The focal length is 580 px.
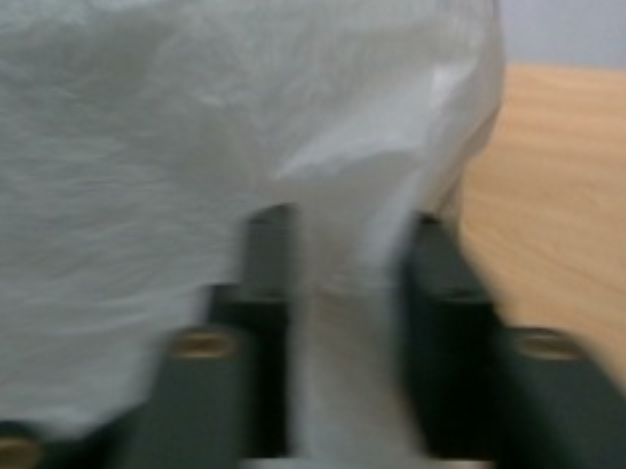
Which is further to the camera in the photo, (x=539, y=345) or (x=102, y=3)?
(x=102, y=3)

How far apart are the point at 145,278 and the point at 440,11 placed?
0.335 ft

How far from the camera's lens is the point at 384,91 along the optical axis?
0.436 ft

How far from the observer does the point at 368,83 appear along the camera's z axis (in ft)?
0.439

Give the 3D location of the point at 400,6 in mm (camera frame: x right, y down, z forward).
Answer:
(21, -54, 138)

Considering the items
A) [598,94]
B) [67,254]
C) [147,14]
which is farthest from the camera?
[598,94]

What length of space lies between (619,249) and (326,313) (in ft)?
0.827

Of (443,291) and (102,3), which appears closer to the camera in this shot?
(443,291)

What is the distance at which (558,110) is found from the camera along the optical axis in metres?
0.457

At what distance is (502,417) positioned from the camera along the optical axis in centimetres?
7.1

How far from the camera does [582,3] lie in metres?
1.707

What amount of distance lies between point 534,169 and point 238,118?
0.301 metres

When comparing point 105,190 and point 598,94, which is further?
point 598,94

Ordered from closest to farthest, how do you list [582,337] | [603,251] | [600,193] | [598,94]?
[582,337] → [603,251] → [600,193] → [598,94]

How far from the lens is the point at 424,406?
0.260ft

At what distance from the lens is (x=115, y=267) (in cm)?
15.8

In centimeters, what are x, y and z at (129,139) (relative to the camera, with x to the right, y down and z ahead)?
(-4.8, -2.5, 15.0)

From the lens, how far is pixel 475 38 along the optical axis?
0.141 meters

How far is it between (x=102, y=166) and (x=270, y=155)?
5.2cm

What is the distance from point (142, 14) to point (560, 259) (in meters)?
0.247

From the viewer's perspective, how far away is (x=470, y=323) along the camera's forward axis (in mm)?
77

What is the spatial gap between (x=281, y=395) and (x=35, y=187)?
0.116 m

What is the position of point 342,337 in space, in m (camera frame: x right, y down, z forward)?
(0.005, 0.018, 0.105)
